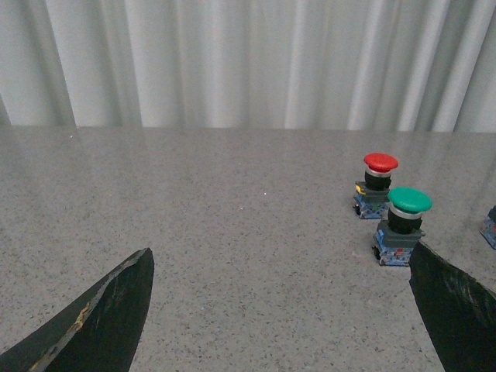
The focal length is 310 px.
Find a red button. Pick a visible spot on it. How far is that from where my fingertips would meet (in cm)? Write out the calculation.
Where the fingertips would meet: pixel (278, 246), depth ~ 10.2 cm
Red button: pixel (381, 163), depth ~ 35.1 cm
Ahead = object depth - fingertip depth = 35.1 - 10.2 = 24.9 cm
Right of the fingertips ~ 14.3 cm
Down from the fingertips ~ -5.0 cm
Total distance = sqrt(ahead**2 + right**2 + down**2) = sqrt(24.9**2 + 14.3**2 + (-5.0)**2) = 29.1 cm
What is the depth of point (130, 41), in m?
0.591
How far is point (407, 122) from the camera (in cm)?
67.9
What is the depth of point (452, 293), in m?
0.080
